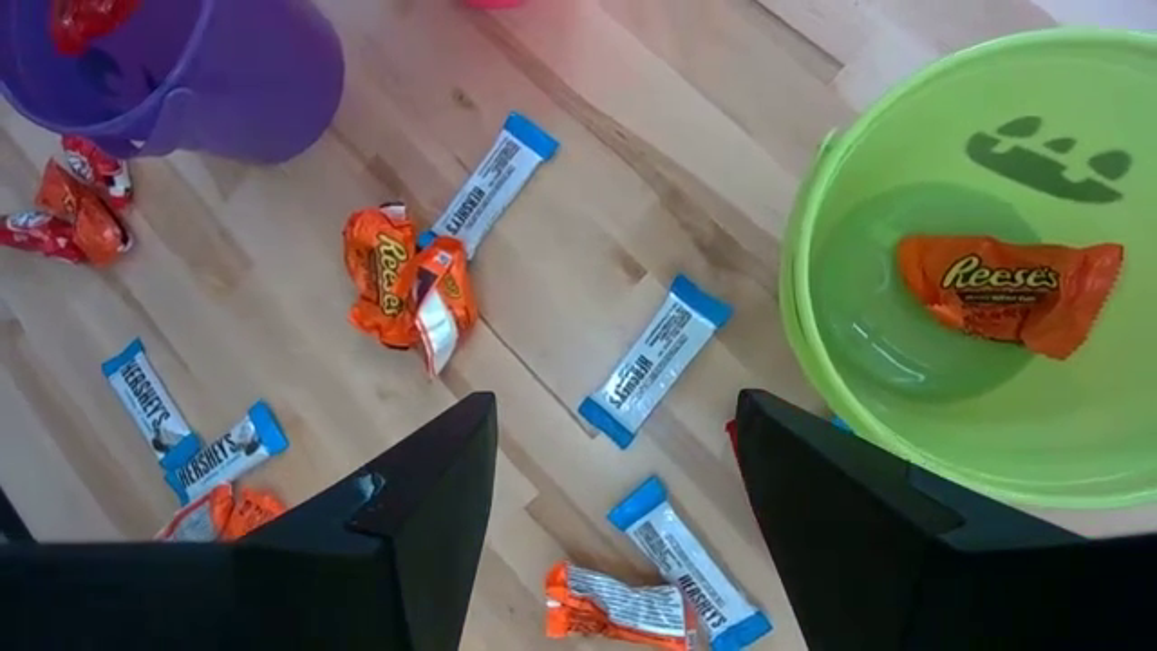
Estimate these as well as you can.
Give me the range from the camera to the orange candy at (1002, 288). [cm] 25.8 centimeters
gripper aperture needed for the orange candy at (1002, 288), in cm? 4.5 centimeters
